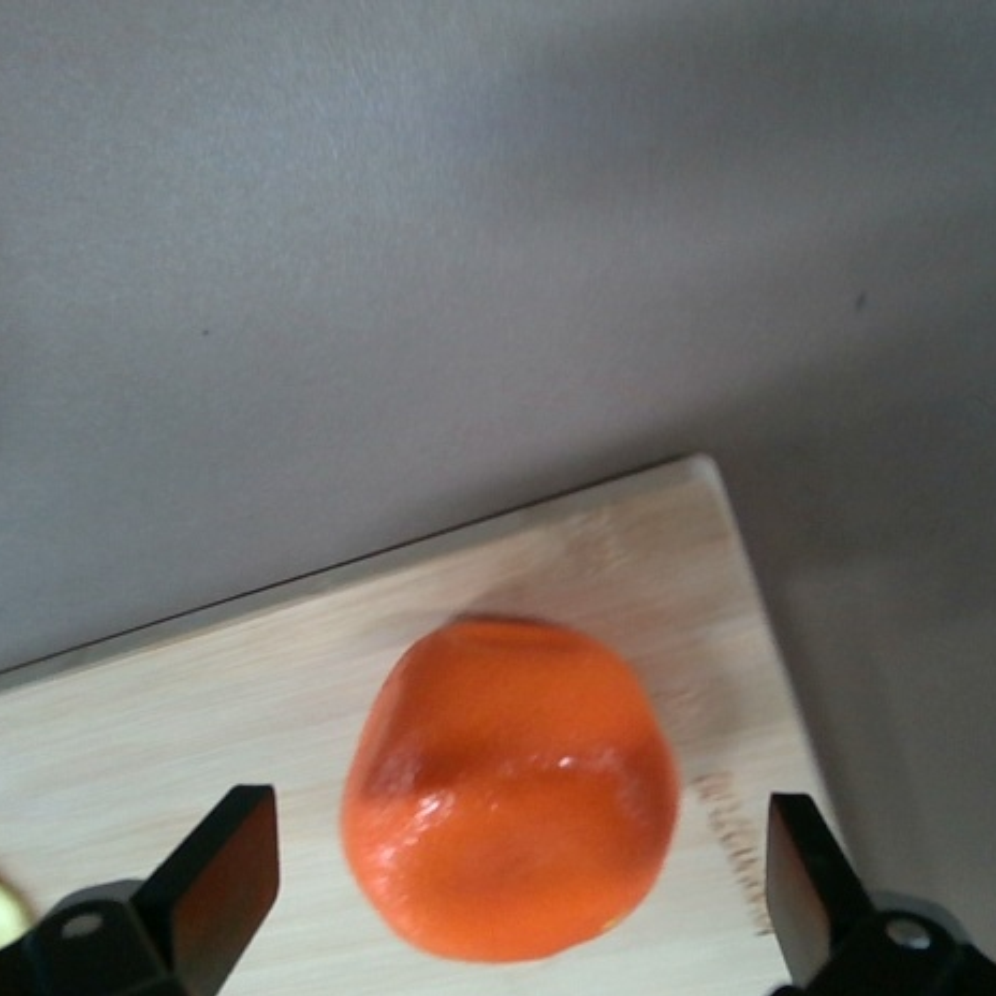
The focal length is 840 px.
Should a rope on the wooden cutting board at 204,720 be pulled leftwards to centre it in the frame?
Answer: No
Suppose the lens faces south horizontally: is the wooden cutting board at 204,720 more to the east or west of the image centre?
Answer: East
